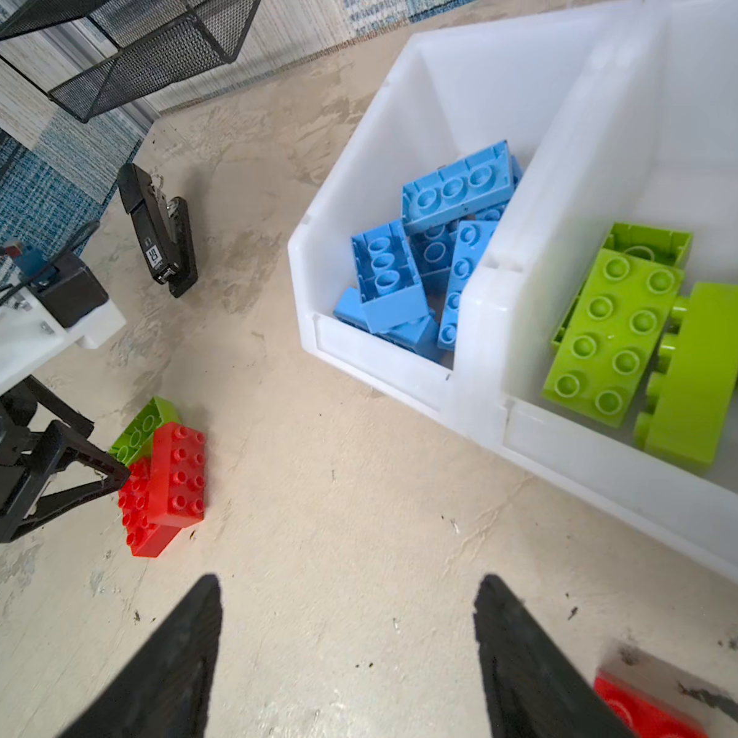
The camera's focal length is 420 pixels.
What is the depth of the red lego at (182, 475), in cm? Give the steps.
Real span ≈ 3.5 cm
Edges: (151, 473), (204, 477)
Span in pixels = √((204 − 151)² + (477 − 473)²) = 53 px
Depth = focal length × real span / span in pixels = 420 × 3.5 / 53 = 27.7 cm
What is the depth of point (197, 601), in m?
0.082
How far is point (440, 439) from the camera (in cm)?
22.6
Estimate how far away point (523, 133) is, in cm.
24.8
